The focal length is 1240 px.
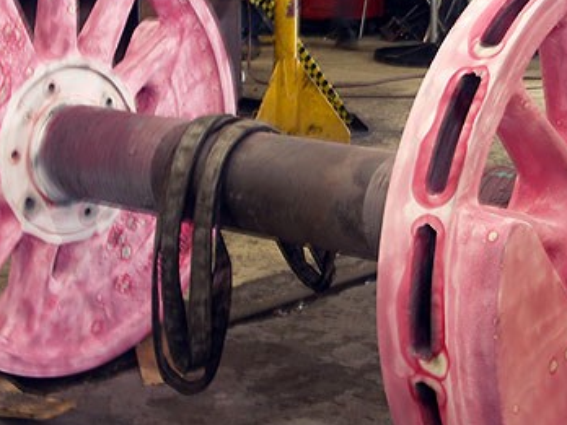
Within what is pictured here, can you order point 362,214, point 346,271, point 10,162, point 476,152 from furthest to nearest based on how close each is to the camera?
point 346,271 → point 10,162 → point 362,214 → point 476,152

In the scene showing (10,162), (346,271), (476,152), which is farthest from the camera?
(346,271)

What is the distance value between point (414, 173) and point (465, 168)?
0.07m

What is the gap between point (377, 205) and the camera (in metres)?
2.00

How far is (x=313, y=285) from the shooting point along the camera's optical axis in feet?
8.07

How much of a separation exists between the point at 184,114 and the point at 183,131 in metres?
0.66

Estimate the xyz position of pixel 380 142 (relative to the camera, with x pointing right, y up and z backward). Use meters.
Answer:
(0.43, 0.31, -5.51)

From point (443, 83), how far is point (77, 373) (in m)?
1.49

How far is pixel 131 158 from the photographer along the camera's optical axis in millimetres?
2443

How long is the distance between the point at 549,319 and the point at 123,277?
4.61 ft

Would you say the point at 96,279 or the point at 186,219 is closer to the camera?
the point at 186,219

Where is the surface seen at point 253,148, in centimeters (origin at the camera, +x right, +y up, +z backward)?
(-5, 11, -223)

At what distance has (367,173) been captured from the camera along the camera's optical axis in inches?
81.6

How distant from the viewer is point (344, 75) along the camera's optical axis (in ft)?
24.6

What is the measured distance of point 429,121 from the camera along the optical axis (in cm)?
167

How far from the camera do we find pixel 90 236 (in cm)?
281

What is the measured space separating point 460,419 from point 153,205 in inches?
38.8

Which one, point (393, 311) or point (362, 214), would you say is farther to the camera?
point (362, 214)

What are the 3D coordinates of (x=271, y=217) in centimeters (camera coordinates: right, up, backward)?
(-2, -1, -218)

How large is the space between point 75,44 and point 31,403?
0.78m

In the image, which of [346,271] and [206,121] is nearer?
[206,121]

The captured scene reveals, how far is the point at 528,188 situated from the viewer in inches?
75.6

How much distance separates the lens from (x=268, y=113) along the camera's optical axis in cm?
498
